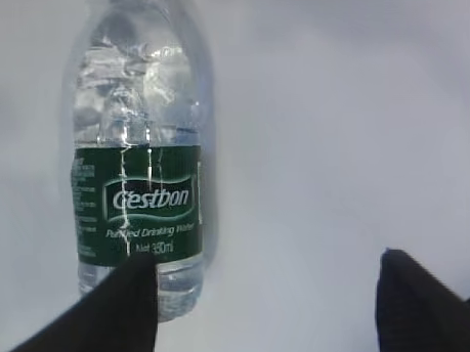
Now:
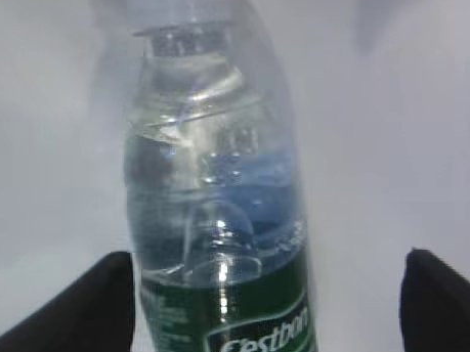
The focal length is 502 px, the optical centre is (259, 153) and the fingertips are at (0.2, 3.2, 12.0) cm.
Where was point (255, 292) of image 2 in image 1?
[145, 156]
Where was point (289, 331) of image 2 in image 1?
[168, 197]
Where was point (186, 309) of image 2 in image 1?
[96, 166]
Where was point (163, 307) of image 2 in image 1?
[81, 166]
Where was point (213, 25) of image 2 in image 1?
out of view
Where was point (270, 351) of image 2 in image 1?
[150, 207]
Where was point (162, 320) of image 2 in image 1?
[79, 177]
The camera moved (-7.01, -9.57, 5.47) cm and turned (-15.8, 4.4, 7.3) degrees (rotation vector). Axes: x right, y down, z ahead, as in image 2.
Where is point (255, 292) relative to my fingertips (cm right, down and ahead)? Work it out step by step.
Same point in image 1: (145, 156)
Lens distortion: small
With the camera's turn undone = (145, 156) rotated by (15.8, -4.4, -7.3) degrees = (91, 31)
Shift in y = 31 − 292 = -261 px
Pixels from centre = 31 − 153 = -122 px
Depth = (focal length × move down − pixels from centre × move ahead) / shift = (502 × (-9.57) − (-122) × 5.47) / (-261) = (-4804.14 − (-667.34)) / (-261) = -4136.8 / (-261) = 15.8 cm
Right of the camera = (x − centre x) × depth / focal length = (255 − 259) × 15.8 / 502 = -0.1 cm
Down from the camera = (y − centre y) × depth / focal length = (292 − 153) × 15.8 / 502 = 4.4 cm
From the fingertips = (right, down, depth) − fingertips = (-0.1, 4.4, 15.8) − (0.2, 3.2, 12.0) = (-0.3, 1.2, 3.8) cm
Between the fingers? no
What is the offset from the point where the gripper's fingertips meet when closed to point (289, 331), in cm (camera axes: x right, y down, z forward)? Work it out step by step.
Same point in image 1: (168, 197)
Lens distortion: small
With the camera's turn undone = (168, 197) rotated by (15.8, -4.4, -7.3) degrees = (124, 71)
Shift in y = 71 − 331 = -260 px
Pixels from centre = 71 − 153 = -82 px
Depth = (focal length × move down − pixels from centre × move ahead) / shift = (502 × (-9.57) − (-82) × 5.47) / (-260) = (-4804.14 − (-448.54)) / (-260) = -4355.6 / (-260) = 16.8 cm
Right of the camera = (x − centre x) × depth / focal length = (289 − 259) × 16.8 / 502 = 1.0 cm
Down from the camera = (y − centre y) × depth / focal length = (331 − 153) × 16.8 / 502 = 6.0 cm
From the fingertips = (right, down, depth) − fingertips = (1.0, 6.0, 16.8) − (0.2, 3.2, 12.0) = (0.8, 2.8, 4.8) cm
Between the fingers? no
